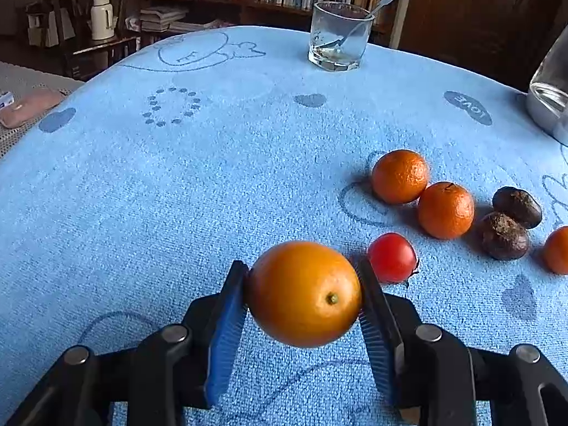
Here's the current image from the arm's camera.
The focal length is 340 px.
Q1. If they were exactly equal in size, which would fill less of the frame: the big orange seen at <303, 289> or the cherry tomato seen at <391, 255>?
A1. The cherry tomato

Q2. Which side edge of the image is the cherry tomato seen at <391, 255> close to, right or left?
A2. Right

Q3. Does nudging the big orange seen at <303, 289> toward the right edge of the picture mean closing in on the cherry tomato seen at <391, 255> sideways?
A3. Yes

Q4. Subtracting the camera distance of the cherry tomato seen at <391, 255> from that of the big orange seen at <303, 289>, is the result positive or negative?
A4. Negative

